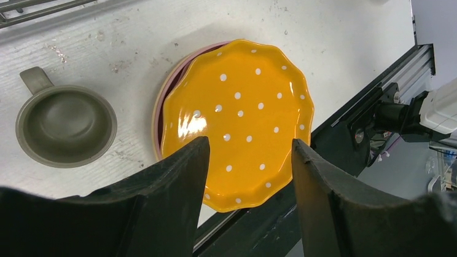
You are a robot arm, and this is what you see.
Looking at the image, is the grey-green cup situated on the gripper's left or right?
Answer: left
Is the fingertip distance to the orange-yellow dotted plate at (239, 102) shorter than 80 mm? Answer yes or no.
Answer: no
Would the hand remain short of the grey-green cup following a 29 mm forward move along its axis? Answer yes or no.
Answer: yes
